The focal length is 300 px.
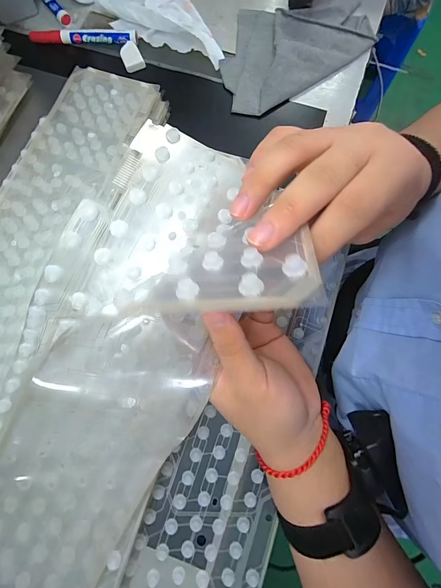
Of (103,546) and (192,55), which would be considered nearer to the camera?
(103,546)

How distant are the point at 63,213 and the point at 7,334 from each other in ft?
0.40

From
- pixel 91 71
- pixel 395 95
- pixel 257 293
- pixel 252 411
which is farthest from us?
pixel 395 95

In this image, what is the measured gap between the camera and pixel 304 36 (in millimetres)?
341

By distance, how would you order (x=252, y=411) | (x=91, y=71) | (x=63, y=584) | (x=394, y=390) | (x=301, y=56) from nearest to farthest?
(x=252, y=411) → (x=394, y=390) → (x=63, y=584) → (x=91, y=71) → (x=301, y=56)

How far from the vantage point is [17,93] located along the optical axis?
306mm

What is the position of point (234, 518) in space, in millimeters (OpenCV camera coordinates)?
(10, 186, 297)

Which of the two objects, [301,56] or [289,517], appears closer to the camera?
[289,517]

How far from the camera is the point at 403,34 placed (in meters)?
0.95

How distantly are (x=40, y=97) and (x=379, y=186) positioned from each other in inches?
16.80

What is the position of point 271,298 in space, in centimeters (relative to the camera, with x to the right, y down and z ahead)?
(2.0, -0.1, 12.2)

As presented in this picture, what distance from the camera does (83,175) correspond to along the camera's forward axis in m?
0.28

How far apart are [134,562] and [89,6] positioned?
25.17 inches

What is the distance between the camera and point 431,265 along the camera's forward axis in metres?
0.24

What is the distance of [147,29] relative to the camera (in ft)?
1.11

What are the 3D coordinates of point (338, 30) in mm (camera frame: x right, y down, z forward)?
(158, -356, 346)

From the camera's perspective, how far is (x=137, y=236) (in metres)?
0.17

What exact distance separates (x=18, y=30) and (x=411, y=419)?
616mm

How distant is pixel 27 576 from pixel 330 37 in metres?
0.62

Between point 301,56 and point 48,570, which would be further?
point 301,56

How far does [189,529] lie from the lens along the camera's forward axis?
0.969ft

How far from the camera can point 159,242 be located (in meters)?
0.18

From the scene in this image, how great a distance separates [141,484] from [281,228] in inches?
9.05
